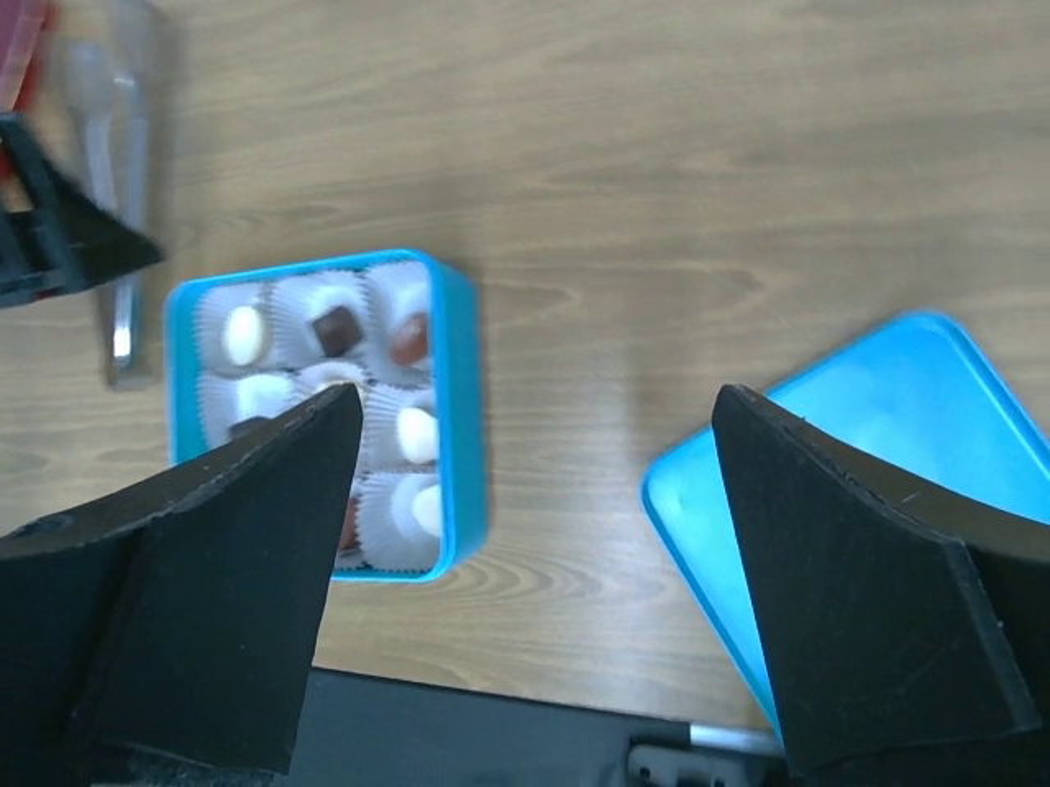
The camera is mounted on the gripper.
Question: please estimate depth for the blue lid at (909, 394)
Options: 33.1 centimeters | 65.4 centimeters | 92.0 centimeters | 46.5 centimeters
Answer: 33.1 centimeters

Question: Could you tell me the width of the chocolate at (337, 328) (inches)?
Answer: 1.1 inches

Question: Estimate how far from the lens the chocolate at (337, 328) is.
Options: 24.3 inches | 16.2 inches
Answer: 16.2 inches

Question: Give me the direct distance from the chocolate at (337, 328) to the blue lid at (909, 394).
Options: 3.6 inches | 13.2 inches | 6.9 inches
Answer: 13.2 inches

